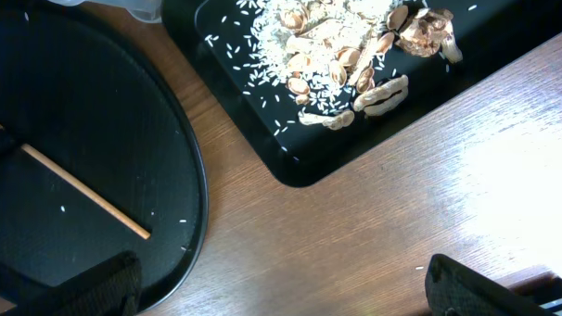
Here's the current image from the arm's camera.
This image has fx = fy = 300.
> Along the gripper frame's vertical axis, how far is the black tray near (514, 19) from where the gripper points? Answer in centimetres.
Up 7.3 cm.
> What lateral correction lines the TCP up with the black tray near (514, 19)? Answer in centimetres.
Right 17.8 cm.
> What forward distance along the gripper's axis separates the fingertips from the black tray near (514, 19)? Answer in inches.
Around 7.2 in.
